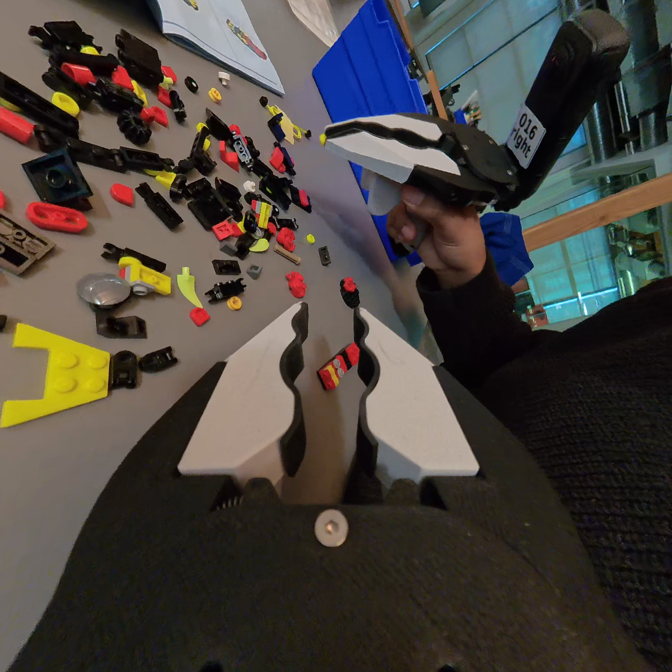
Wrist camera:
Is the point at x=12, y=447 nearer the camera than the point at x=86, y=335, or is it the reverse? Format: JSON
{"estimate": "point at x=12, y=447"}
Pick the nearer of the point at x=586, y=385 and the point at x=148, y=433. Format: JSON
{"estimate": "point at x=148, y=433"}
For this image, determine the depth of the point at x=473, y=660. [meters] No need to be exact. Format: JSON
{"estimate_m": 0.04}
